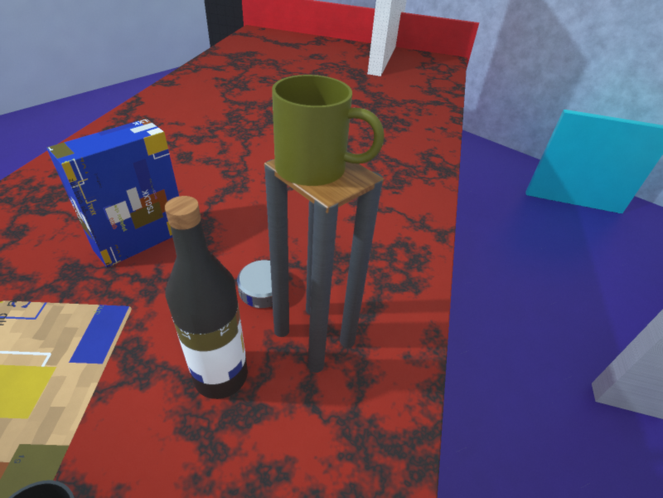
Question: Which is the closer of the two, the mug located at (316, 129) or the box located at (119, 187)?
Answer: the mug

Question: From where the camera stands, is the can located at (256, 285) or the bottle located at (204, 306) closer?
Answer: the bottle

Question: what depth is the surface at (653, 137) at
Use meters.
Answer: ~2.082 metres

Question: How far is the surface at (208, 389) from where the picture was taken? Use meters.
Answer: ~0.547 metres

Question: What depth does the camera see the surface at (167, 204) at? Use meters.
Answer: ~0.386 metres

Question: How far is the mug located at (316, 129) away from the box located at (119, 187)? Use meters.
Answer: ~0.435 metres

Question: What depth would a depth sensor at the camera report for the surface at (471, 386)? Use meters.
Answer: ~1.523 metres

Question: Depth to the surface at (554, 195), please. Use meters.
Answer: ~2.422 metres

